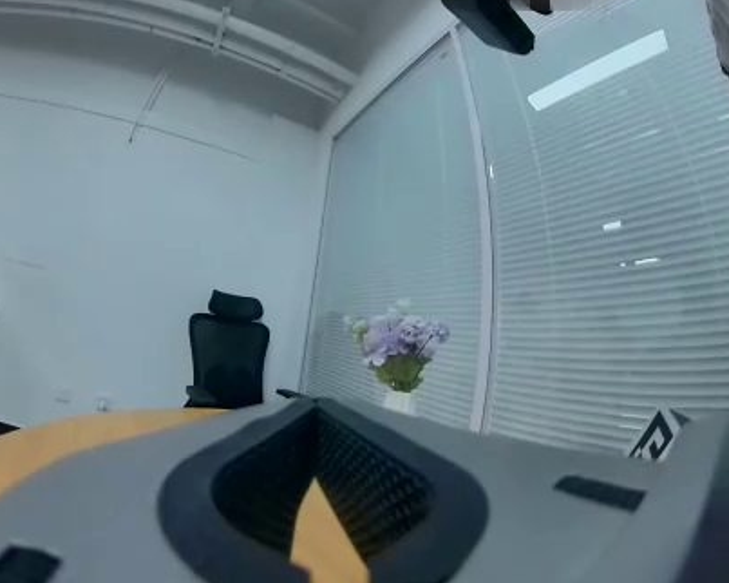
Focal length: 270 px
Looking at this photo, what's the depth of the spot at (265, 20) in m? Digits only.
1.57
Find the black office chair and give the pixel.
(228, 352)
